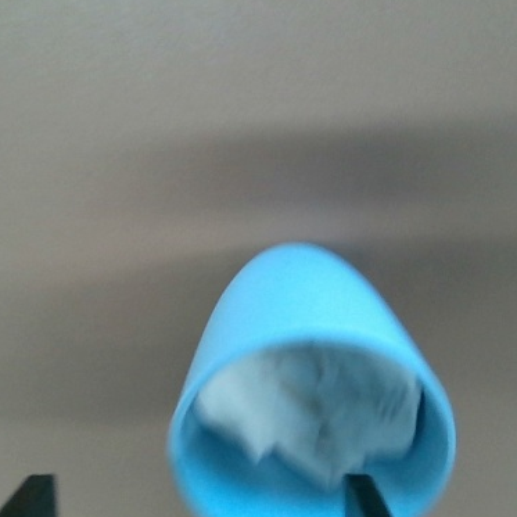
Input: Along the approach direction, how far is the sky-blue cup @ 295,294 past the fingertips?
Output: 3.2 cm.
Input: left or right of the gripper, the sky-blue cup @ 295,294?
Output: Right.
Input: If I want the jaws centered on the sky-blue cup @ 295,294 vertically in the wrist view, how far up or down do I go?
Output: 5.7 cm up.
